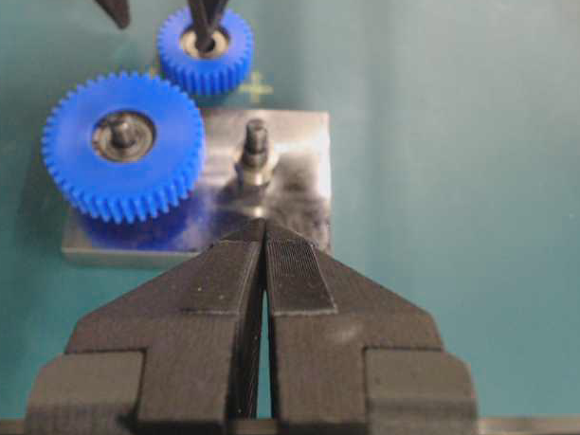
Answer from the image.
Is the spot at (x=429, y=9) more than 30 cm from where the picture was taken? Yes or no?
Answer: yes
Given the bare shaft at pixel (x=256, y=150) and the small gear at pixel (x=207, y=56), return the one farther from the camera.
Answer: I'd go with the small gear.
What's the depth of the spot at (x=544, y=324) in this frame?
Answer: Looks like 34.6 cm.
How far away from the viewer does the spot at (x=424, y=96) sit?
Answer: It's roughly 41.4 cm from the lens.
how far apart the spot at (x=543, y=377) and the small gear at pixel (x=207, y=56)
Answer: Approximately 28.0 cm.
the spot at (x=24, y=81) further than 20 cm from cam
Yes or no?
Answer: yes
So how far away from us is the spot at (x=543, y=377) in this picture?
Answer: About 33.2 cm from the camera.
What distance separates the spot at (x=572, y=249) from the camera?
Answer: I'd say 36.8 cm.
